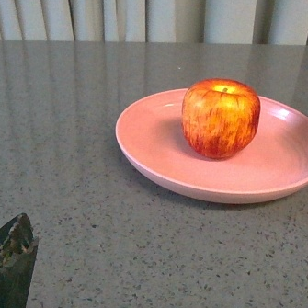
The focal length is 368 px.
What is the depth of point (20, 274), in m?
0.089
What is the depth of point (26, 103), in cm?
45.4
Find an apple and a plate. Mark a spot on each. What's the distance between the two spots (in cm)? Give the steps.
Apple: at (221, 119), depth ≈ 30.2 cm
Plate: at (157, 136), depth ≈ 36.9 cm
Gap across the image ≈ 5.2 cm
Depth gap = 36.9 - 30.2 = 6.7 cm
Total distance = √(gap across the image² + depth gap²) = √(5.2² + 6.7²) = 8.5 cm
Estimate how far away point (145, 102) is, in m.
0.395
